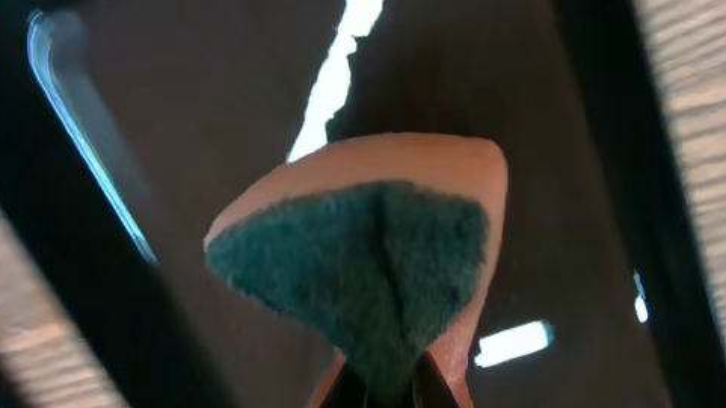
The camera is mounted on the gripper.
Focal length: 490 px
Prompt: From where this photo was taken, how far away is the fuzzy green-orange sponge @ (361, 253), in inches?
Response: 3.3 inches

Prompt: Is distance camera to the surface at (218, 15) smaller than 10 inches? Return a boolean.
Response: True

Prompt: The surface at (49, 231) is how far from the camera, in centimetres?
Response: 15.9 centimetres

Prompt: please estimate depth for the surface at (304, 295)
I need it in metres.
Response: 0.085 metres

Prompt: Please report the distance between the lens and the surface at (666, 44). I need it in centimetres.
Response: 15.8 centimetres

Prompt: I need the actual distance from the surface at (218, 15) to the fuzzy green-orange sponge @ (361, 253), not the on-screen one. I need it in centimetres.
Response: 11.6 centimetres

